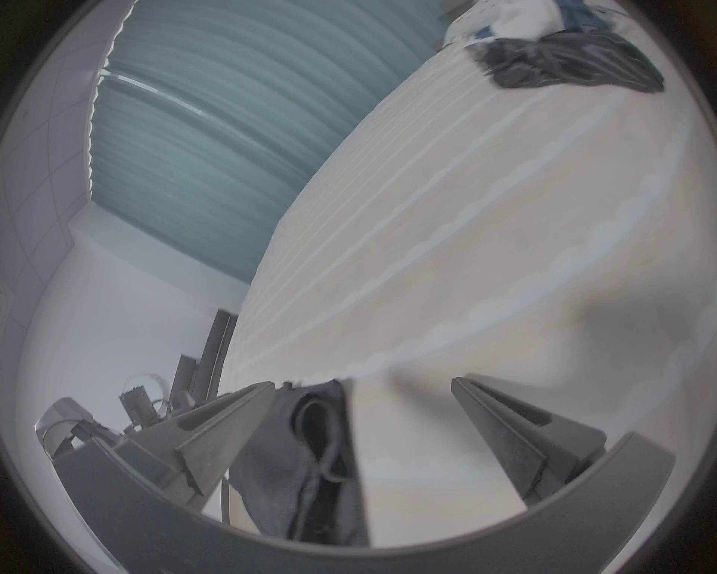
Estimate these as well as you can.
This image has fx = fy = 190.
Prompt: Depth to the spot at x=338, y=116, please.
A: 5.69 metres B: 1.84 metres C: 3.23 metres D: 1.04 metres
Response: D

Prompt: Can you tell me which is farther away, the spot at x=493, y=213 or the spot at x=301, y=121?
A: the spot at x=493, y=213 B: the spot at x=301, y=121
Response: B

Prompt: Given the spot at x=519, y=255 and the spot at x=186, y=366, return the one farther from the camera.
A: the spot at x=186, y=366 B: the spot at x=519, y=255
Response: A

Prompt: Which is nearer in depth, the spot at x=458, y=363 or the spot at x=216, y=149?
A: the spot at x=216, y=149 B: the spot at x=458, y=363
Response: B

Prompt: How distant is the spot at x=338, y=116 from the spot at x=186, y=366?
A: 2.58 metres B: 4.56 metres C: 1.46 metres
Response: A

